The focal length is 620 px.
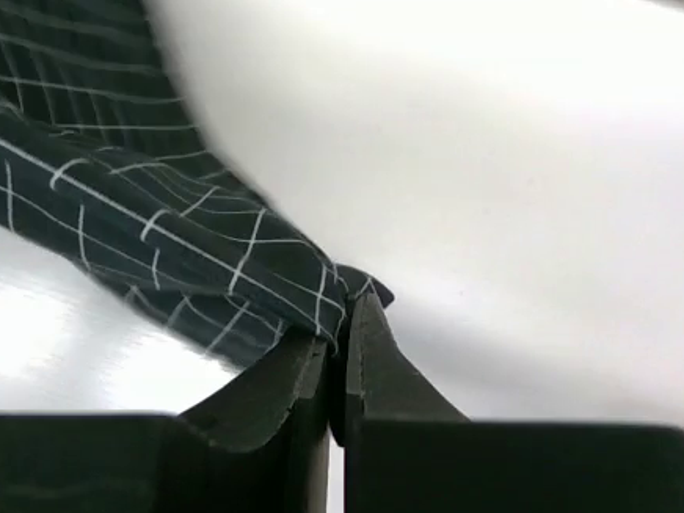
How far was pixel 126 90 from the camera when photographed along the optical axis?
362mm

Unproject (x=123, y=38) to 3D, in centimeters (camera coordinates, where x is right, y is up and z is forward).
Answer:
(-13.4, 13.4, 37.7)

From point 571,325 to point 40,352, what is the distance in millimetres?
310

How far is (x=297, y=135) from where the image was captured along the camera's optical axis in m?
0.387

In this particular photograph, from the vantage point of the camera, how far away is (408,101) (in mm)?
395

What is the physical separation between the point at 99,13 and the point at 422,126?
0.690ft

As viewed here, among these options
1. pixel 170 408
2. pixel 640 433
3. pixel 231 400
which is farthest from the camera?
pixel 170 408

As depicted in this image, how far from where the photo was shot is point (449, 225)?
38.0 cm

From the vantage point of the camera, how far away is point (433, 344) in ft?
1.195

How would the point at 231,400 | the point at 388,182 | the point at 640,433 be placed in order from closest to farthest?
the point at 640,433, the point at 231,400, the point at 388,182

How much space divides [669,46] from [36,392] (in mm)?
461

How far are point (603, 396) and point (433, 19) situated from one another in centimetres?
26.5

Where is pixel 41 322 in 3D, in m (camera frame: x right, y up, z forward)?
(-0.170, -0.037, 0.357)

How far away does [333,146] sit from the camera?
387 millimetres

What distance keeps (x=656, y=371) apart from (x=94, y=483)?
1.297 ft

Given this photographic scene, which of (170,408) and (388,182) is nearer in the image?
(170,408)

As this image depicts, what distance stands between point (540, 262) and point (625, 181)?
83 mm

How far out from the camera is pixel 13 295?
0.360 m

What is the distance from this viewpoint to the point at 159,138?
363mm

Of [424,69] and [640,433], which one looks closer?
[640,433]

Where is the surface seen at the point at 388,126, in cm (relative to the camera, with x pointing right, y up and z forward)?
(3.0, 8.4, 39.1)

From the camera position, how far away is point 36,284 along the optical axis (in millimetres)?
361

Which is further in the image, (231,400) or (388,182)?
(388,182)
